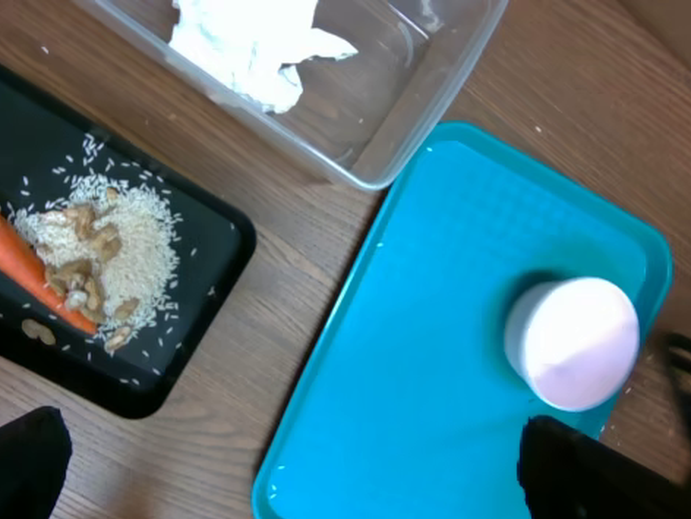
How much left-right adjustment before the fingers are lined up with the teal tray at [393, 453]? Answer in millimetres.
Roughly 91 millimetres to the right for the teal tray at [393, 453].
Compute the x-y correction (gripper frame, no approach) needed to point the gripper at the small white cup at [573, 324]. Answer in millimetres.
The sideways and vertical offset from the gripper's axis to the small white cup at [573, 324] is 249 millimetres to the right and 163 millimetres down.
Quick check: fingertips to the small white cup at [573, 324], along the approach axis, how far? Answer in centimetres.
Approximately 29.0 centimetres.
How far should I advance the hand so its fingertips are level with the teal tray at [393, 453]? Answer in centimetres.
Estimated 25.6 centimetres.
